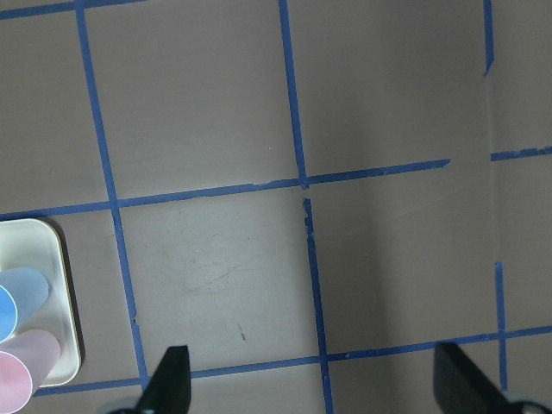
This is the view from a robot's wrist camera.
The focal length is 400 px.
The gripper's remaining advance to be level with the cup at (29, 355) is 288 mm.
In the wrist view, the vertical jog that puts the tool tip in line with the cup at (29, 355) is 149 mm down.
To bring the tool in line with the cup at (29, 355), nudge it left.
